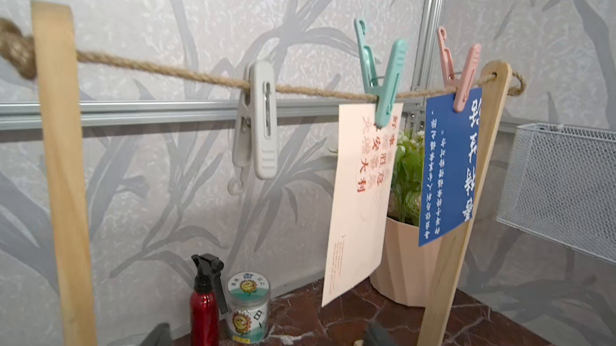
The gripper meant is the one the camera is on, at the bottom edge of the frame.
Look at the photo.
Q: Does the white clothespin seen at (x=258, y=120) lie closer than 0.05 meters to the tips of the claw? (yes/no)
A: no
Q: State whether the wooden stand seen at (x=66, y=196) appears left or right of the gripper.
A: left
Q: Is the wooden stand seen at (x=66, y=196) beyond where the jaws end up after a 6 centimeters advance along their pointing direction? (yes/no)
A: no
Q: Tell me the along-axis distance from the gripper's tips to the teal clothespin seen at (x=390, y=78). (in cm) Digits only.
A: 16.1
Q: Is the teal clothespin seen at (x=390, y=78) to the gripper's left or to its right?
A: right
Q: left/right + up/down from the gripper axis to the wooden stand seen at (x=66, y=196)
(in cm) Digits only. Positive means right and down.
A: (-7.8, -2.2)
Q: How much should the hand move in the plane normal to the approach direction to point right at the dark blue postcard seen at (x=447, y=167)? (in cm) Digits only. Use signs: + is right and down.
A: (18.5, 6.3)
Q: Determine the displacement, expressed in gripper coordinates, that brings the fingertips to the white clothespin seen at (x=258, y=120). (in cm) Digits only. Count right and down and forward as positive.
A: (-0.4, -3.3, 9.0)
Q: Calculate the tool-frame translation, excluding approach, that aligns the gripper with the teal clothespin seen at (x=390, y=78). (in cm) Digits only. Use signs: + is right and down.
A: (8.8, -3.6)
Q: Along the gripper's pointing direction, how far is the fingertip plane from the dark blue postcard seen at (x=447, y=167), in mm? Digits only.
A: 219
